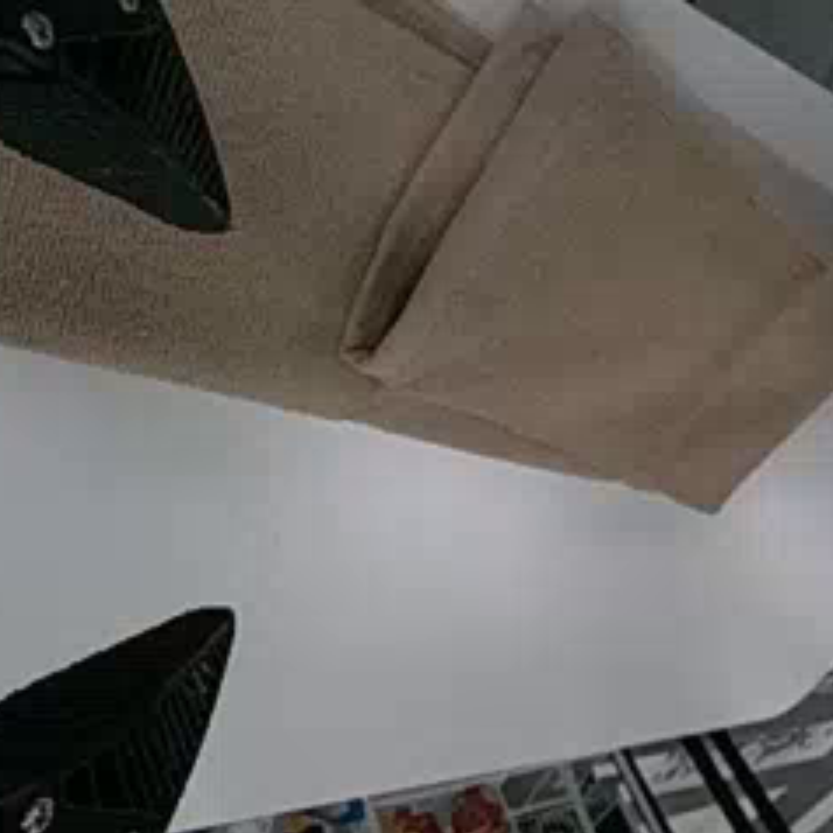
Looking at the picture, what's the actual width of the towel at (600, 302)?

approximately 7.0 inches

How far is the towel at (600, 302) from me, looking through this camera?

approximately 14.3 inches

